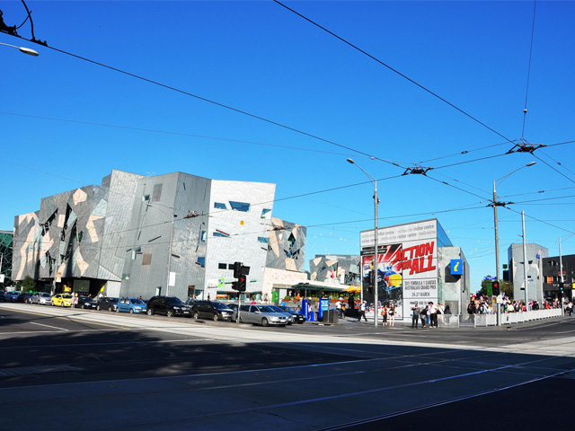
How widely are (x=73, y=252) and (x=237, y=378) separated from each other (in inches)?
2758

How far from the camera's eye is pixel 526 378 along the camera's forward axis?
10.5 metres

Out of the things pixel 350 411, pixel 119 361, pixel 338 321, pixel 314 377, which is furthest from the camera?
pixel 338 321

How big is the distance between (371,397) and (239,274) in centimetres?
1968

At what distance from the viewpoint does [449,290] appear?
143 ft

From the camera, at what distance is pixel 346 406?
7.53 m

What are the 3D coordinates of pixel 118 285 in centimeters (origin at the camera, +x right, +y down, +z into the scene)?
(-2432, 1000, 7012)

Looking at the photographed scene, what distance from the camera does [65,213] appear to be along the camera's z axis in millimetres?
76938

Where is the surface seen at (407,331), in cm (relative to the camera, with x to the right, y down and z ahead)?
(720, 699, 2933)

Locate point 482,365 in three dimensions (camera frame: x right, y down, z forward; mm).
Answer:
(5045, 3885, 12609)

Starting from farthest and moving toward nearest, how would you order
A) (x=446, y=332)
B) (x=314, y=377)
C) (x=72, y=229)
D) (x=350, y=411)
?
(x=72, y=229) > (x=446, y=332) > (x=314, y=377) > (x=350, y=411)

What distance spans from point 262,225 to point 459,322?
41.1 m

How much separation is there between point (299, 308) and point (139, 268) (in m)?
28.4

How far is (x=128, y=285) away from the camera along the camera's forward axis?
228 feet

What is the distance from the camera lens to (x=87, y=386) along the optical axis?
8.52 metres

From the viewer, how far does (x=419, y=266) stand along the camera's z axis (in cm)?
4088

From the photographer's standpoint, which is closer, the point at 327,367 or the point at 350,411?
the point at 350,411

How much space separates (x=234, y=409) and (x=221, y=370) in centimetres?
411

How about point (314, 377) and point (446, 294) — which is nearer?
point (314, 377)

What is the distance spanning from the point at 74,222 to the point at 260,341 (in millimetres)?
64142

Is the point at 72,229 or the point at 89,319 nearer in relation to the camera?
the point at 89,319

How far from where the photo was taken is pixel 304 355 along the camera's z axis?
14.5 metres

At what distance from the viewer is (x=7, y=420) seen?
6012mm
